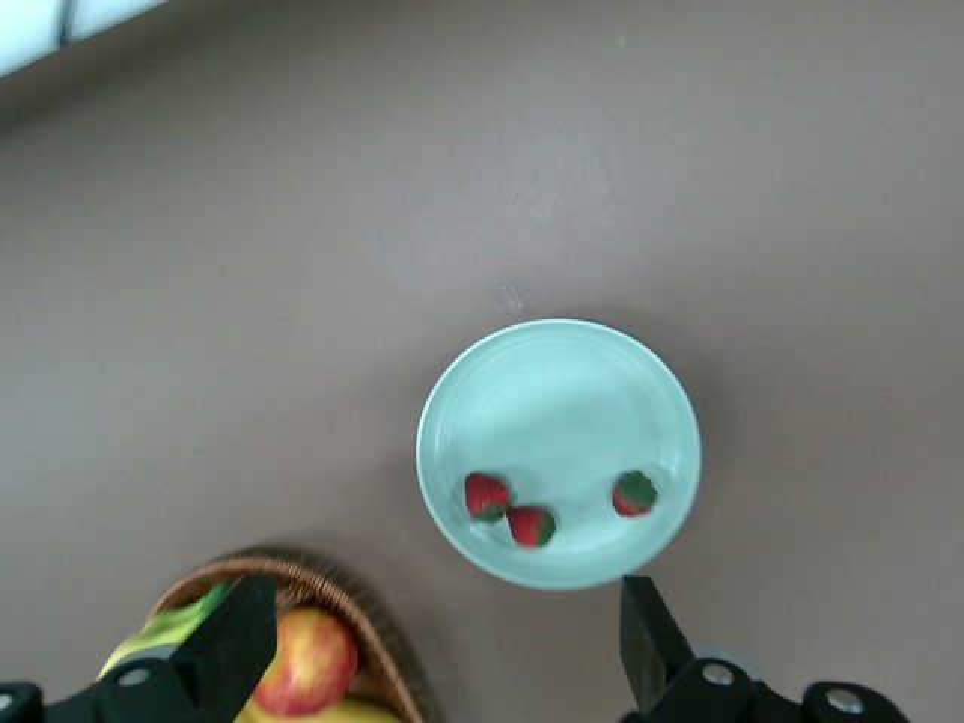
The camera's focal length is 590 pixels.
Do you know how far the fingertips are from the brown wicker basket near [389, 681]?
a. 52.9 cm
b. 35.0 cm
b. 35.0 cm
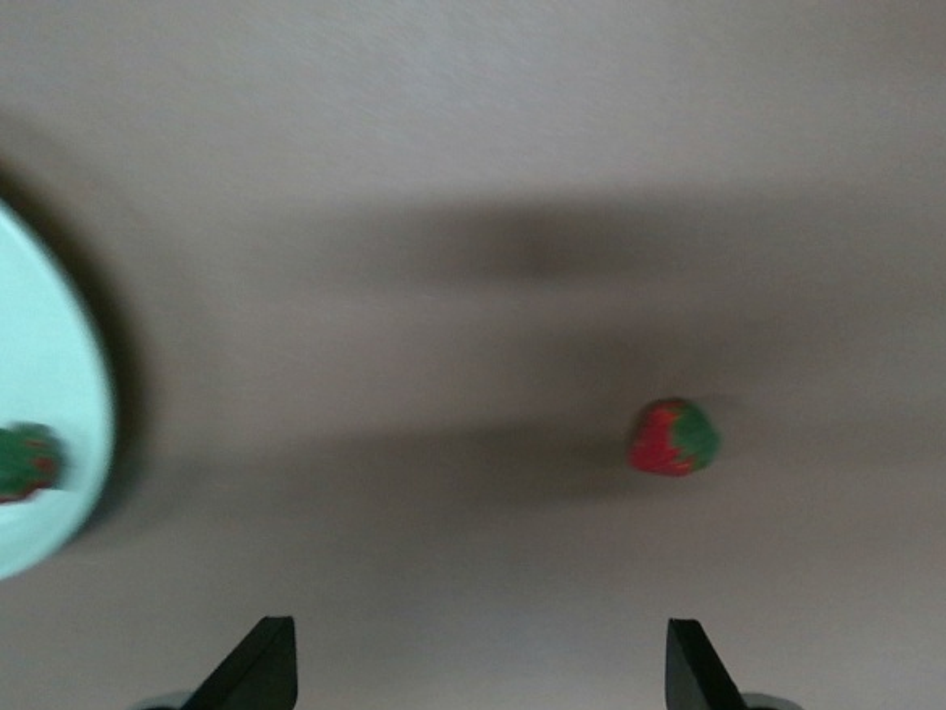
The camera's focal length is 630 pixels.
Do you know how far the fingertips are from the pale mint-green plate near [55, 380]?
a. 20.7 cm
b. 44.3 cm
a. 20.7 cm
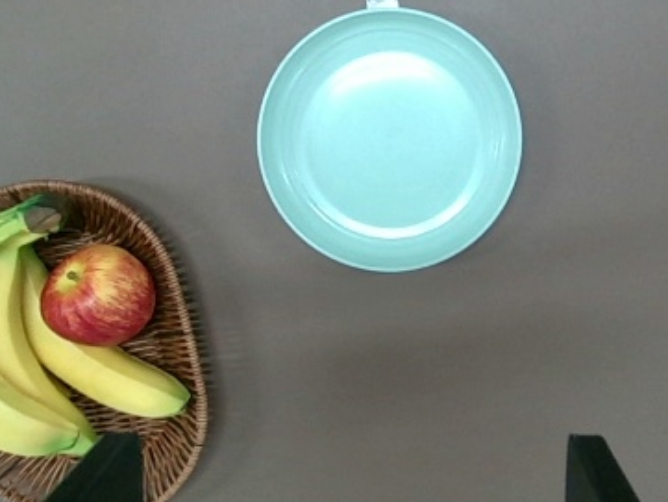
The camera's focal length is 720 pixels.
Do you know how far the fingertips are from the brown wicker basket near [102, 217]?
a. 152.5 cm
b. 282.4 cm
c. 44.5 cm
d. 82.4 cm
c. 44.5 cm
